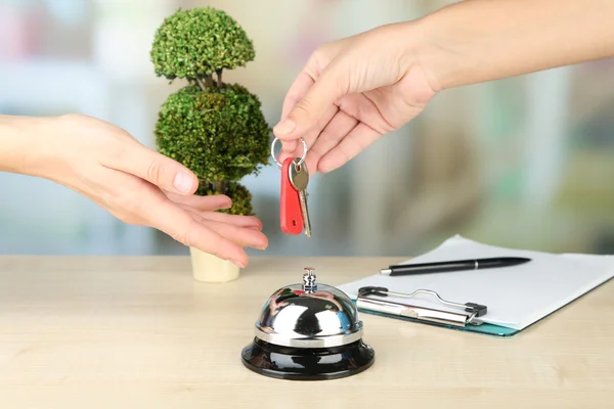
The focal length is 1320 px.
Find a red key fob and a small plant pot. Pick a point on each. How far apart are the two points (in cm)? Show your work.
Red key fob: pixel (290, 203), depth ≈ 108.7 cm
Small plant pot: pixel (212, 267), depth ≈ 127.9 cm
Difference in the image plane ≈ 9.9 cm
Depth difference = 127.9 − 108.7 = 19.2 cm
Straight-line distance = √(difference in the image plane² + depth difference²) = √(9.9² + 19.2²) = 21.6 cm
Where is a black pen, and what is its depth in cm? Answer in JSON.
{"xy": [452, 266], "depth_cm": 126.9}
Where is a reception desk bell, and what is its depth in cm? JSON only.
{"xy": [308, 334], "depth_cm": 98.6}
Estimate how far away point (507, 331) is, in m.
1.079
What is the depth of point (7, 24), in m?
1.572
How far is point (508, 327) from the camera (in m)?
1.090
